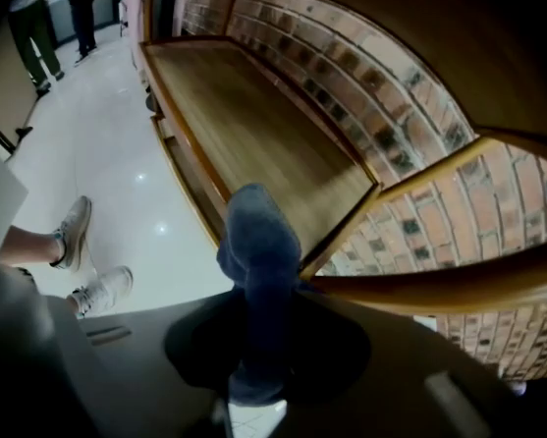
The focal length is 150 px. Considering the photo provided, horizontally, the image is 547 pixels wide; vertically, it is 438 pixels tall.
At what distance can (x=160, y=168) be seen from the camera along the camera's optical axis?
1.784ft

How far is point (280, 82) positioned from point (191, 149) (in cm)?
32.8

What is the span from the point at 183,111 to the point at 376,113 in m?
0.371

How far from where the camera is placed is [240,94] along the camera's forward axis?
0.221m

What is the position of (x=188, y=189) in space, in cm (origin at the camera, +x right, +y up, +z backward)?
(-25.1, 8.9, -39.5)

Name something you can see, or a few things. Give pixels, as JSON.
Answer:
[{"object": "blue cloth", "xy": [258, 240]}]

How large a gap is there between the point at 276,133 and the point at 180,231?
543 mm

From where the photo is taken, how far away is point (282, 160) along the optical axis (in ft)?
0.661

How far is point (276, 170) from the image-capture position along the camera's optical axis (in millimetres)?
190

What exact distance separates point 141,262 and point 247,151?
2.048ft

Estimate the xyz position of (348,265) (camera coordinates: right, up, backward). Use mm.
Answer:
(305, -190, -557)

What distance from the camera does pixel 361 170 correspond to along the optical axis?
0.284 m

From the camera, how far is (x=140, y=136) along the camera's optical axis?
0.531 meters

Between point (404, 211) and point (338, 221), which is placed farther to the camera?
point (404, 211)

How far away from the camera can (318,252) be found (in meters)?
0.170

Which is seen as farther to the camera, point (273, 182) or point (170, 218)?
point (170, 218)

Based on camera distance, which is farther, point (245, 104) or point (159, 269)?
point (159, 269)

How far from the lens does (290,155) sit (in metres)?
0.212
